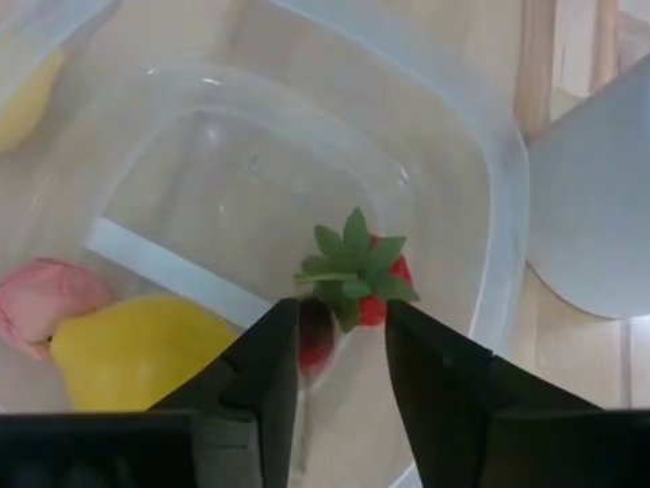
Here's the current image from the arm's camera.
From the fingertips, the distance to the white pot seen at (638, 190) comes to 11.2 centimeters.
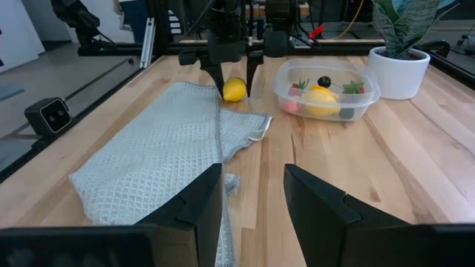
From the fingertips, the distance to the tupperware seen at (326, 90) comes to 31.1 centimeters.
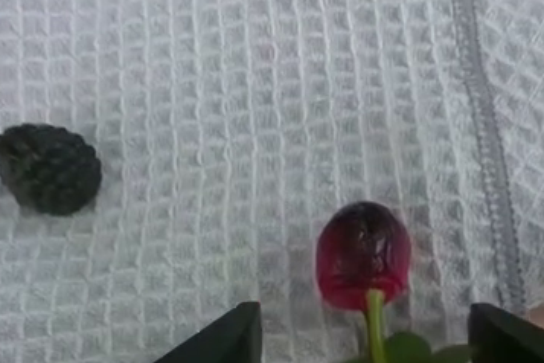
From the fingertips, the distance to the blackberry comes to 8.6 centimeters.
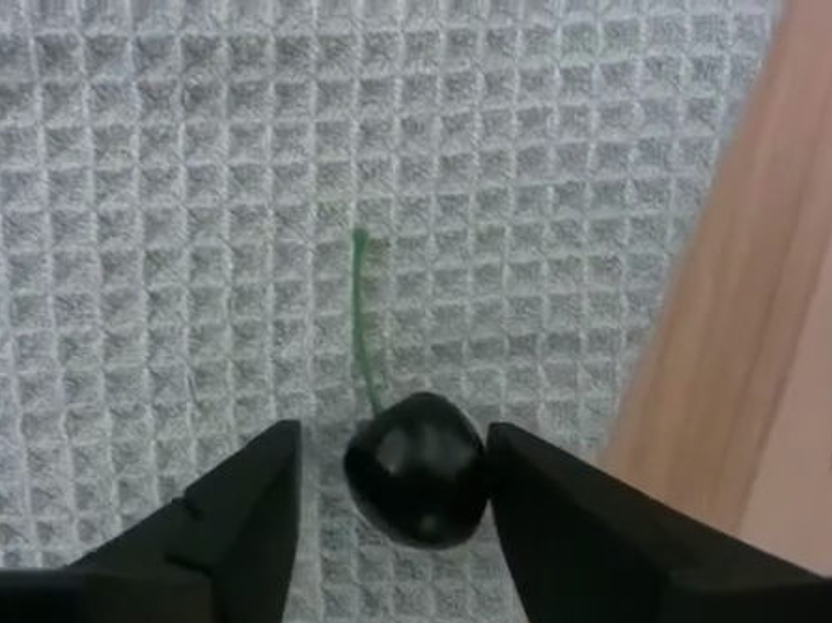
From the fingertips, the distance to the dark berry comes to 1.1 centimeters.
